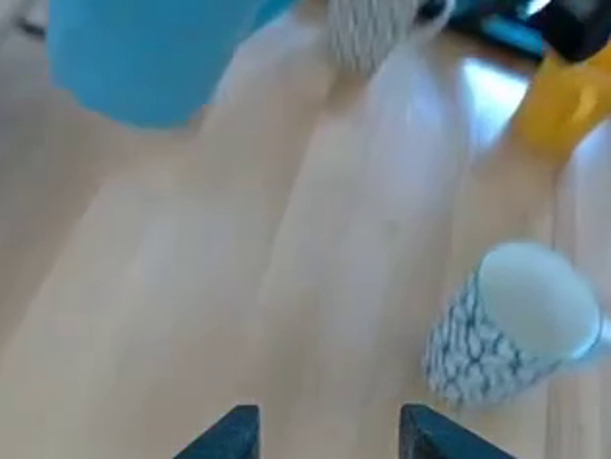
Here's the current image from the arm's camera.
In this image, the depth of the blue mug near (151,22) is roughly 0.214 metres.
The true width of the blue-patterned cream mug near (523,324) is 0.081 metres.
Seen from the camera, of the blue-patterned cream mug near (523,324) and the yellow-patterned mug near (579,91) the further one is the yellow-patterned mug.
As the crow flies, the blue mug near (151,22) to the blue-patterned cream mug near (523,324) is 0.291 metres.
